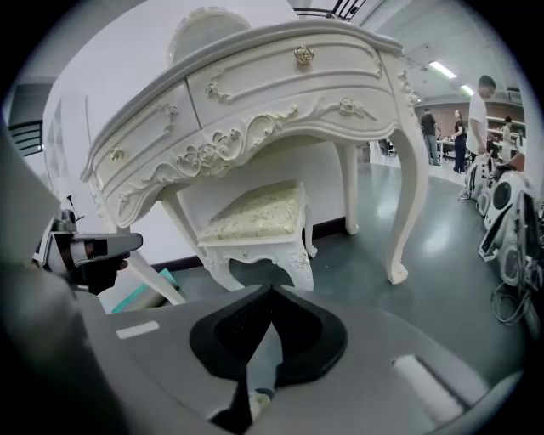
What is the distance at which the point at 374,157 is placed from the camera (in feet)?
7.247

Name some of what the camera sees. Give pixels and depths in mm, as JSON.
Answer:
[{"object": "stool", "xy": [259, 217], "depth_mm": 243}]

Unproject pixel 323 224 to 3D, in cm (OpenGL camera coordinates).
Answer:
(28.9, -2.6, -70.4)

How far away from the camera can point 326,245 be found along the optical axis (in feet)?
2.184

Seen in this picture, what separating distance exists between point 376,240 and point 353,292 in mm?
333

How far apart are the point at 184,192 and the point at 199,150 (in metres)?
0.547

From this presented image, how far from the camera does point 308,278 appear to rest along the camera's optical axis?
9.57 inches

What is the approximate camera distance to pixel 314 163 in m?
0.551

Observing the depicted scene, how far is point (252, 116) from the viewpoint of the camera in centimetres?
17.0

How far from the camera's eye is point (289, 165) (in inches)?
21.95

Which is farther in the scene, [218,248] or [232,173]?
[232,173]

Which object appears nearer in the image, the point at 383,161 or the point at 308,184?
the point at 308,184

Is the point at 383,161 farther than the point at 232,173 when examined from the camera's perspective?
Yes

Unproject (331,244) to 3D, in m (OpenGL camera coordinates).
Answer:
(0.326, -0.133, -0.663)

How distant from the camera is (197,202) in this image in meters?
0.636

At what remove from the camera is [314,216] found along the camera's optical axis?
68.5 centimetres

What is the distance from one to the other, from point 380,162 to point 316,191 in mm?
2848

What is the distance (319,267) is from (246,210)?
46.8 centimetres
